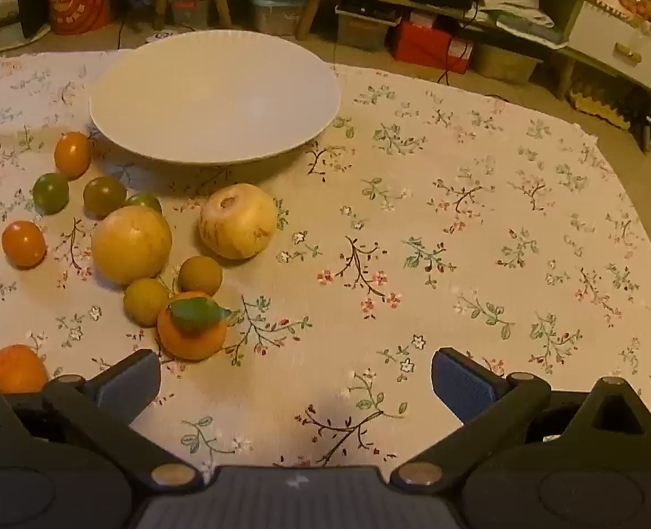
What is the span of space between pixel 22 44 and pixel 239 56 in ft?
4.021

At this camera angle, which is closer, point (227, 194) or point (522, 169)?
point (227, 194)

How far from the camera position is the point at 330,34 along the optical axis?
1.139 metres

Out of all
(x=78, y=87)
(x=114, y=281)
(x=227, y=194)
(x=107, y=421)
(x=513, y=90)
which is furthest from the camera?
(x=513, y=90)

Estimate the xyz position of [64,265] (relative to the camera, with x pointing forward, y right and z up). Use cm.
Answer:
(24.1, -17.4, -0.2)

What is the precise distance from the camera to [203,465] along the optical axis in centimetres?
18.7

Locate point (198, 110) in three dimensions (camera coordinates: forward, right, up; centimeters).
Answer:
(34.5, -11.3, 13.9)

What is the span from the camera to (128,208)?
22.3cm

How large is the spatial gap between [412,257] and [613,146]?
125.0 centimetres

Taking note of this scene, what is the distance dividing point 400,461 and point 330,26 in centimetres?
125.0

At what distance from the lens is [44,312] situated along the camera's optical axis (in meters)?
0.219

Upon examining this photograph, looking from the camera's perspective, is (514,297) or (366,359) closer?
(366,359)

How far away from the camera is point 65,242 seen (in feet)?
0.830

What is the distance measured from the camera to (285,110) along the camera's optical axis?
338mm

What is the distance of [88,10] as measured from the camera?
0.994m

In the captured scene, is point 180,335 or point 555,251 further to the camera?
point 555,251

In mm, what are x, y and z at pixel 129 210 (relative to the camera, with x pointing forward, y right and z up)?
(221, -112, 31)

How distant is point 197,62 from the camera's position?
359mm

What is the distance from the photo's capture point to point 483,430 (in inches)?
2.69

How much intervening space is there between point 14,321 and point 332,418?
20.6cm

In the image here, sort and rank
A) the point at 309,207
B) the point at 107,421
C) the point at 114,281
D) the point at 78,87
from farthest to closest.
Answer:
the point at 78,87, the point at 309,207, the point at 114,281, the point at 107,421

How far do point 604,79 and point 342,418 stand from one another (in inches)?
60.03

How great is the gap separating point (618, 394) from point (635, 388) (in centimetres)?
25.4
